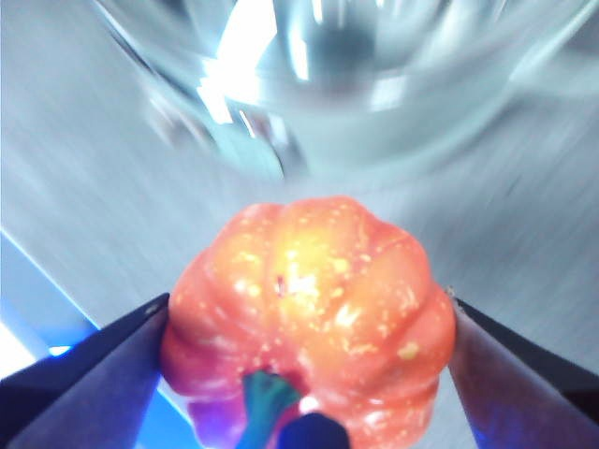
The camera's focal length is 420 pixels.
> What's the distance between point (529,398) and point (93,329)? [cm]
28.3 centimetres
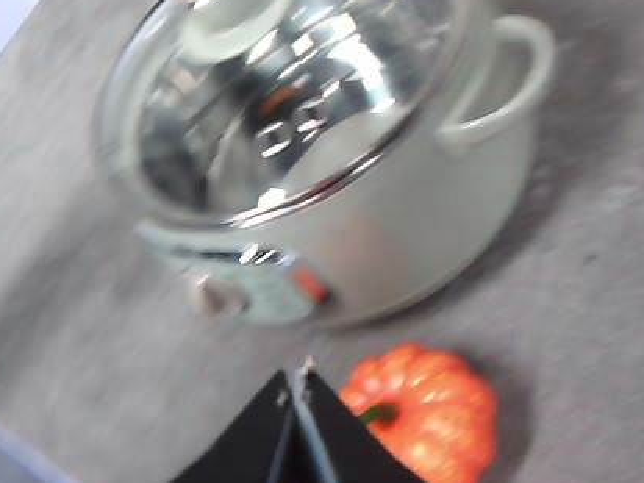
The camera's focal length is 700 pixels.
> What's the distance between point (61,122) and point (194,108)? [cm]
29.5 centimetres
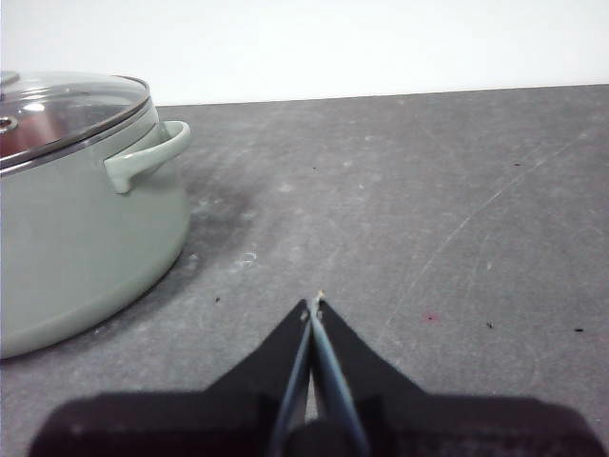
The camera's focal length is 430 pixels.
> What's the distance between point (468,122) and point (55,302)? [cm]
52.2 centimetres
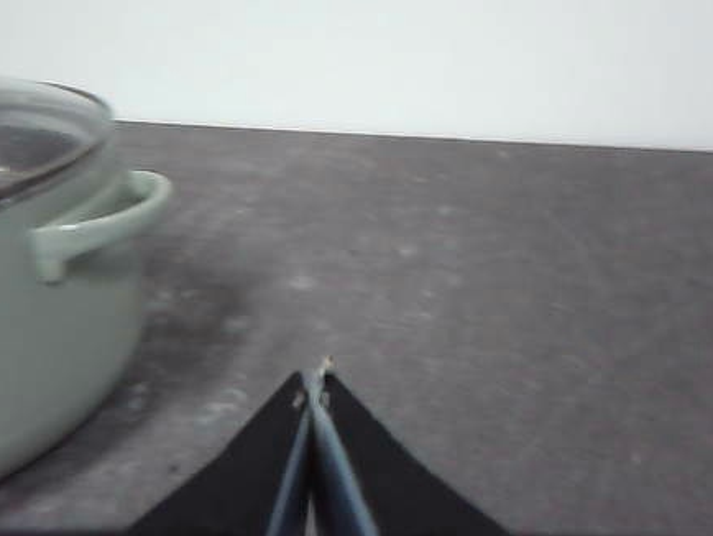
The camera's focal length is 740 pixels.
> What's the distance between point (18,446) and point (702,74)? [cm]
66.5 centimetres
